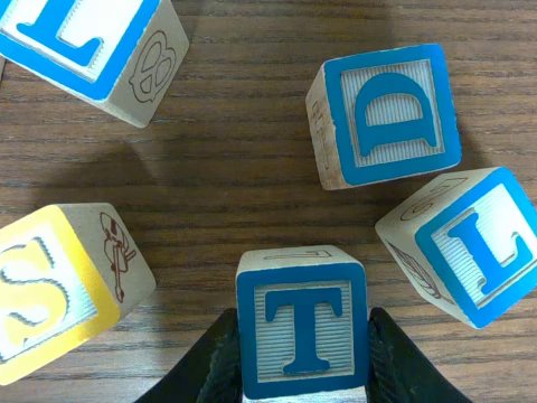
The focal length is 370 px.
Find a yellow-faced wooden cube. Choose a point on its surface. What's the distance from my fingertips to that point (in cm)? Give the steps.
Where the fingertips would meet: at (293, 330), depth ≈ 9.5 cm
Yellow-faced wooden cube: at (43, 284), depth ≈ 7.8 cm
Forward = object depth − fingertip depth = 7.8 − 9.5 = -1.7 cm
Right of the fingertips ≈ -5.4 cm
Down from the fingertips ≈ -1.6 cm
Total distance = √(forward² + right² + down²) = √((-1.7)² + (-5.4)² + (-1.6)²) = 5.9 cm
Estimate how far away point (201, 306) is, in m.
0.111
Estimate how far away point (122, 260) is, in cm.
9.3
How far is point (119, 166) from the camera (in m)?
0.108
